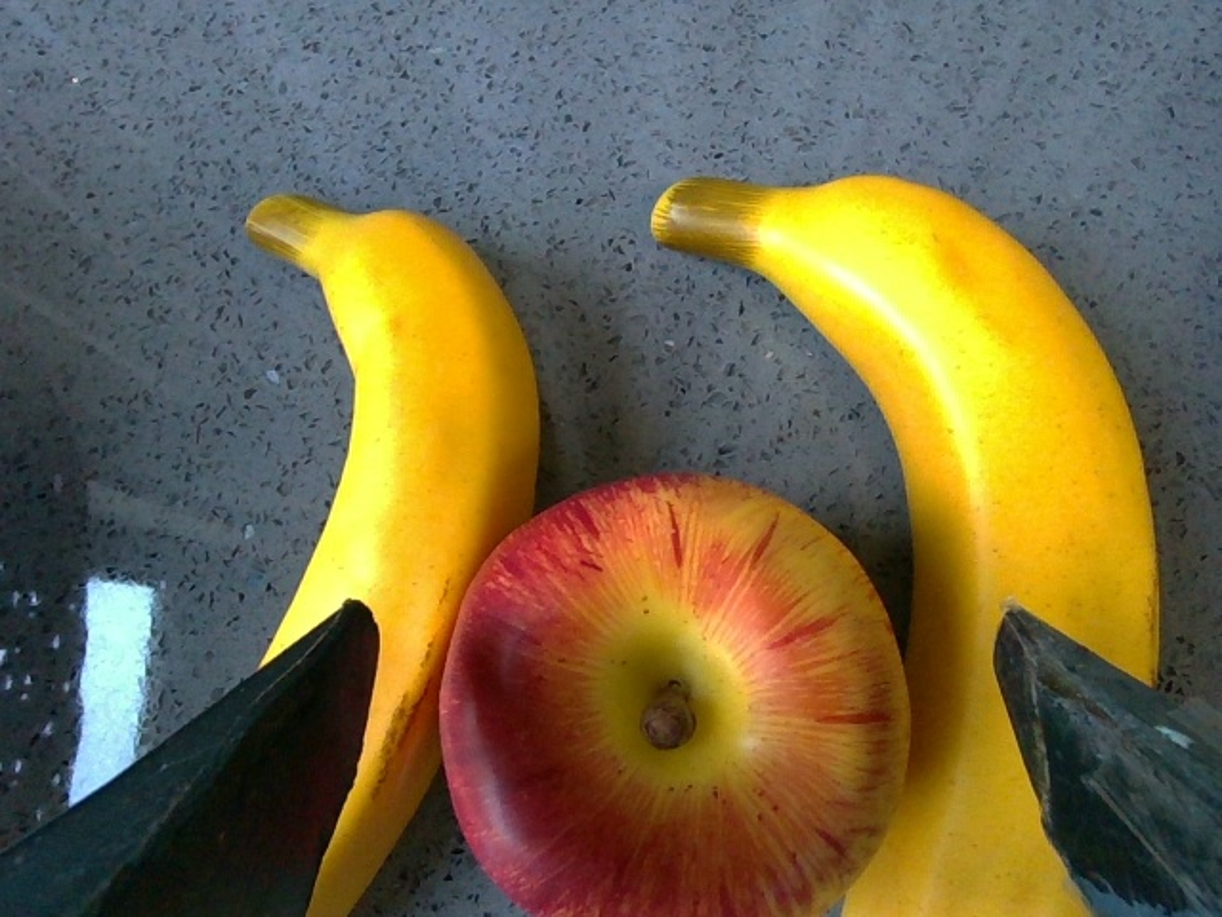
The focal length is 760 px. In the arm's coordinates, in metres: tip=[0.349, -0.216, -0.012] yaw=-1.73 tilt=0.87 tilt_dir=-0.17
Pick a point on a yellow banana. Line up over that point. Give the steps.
Yellow banana: at (443, 447)
Going straight down, the gripper lands at: (673, 632)
Gap right in the image ≈ -0.038 m
Gap up in the image ≈ 0.036 m
Image right, in the arm's axes = (cos(yaw), sin(yaw)) = (cos(-1.73), sin(-1.73)) = (-0.159, -0.987)
Image up, in the arm's axes = (-sin(yaw), cos(yaw)) = (0.987, -0.159)
Move = gap right × image right + gap up × image up = -0.038 × (-0.159, -0.987) + 0.036 × (0.987, -0.159) = (0.042, 0.032) m
Goal = tip + move = (0.349, -0.216) + (0.042, 0.032) = (0.391, -0.184) m
Length of the move = √(0.042² + 0.032²) = 0.053 m
Lined up before moving (within 0.02 m)? 0.053 ≥ 0.02, so no
